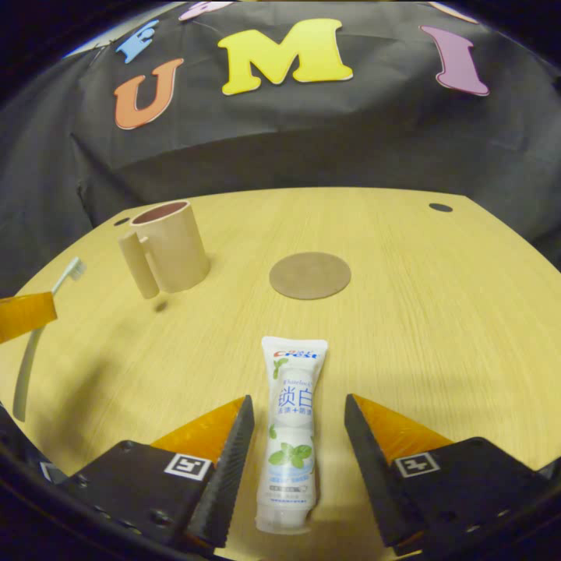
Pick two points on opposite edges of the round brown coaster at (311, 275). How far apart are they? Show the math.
Real span ≈ 9.3 cm
Edge pixels: (269, 275), (350, 275)
Span in pixels = 350 - 269 = 81 px
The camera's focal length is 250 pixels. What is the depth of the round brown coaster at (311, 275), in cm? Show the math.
Distance from the camera = focal length · real span / span in pixels = 250 · 9.3 / 81 = 28.7 cm
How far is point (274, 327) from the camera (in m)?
0.227
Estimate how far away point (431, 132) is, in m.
0.441
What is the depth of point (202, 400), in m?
0.165
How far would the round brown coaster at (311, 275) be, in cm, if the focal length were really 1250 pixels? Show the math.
Distance from the camera = focal length · real span / span in pixels = 1250 · 9.3 / 81 = 143.5 cm
